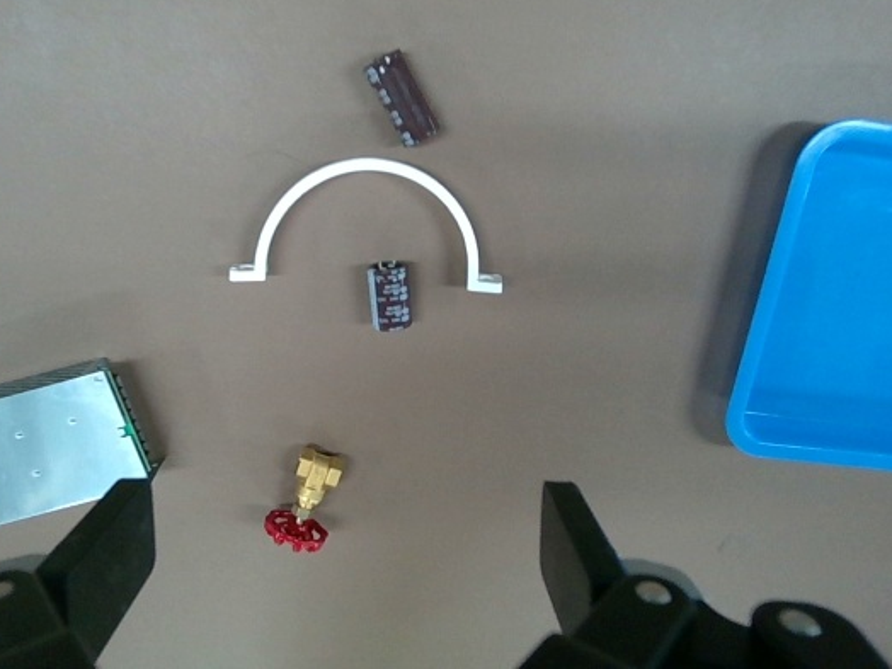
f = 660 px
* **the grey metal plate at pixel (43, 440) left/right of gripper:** Left
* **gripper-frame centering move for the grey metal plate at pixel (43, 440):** Left 9.7 inches, then down 3.7 inches
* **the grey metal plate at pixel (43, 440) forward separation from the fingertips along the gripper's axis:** 12.3 inches
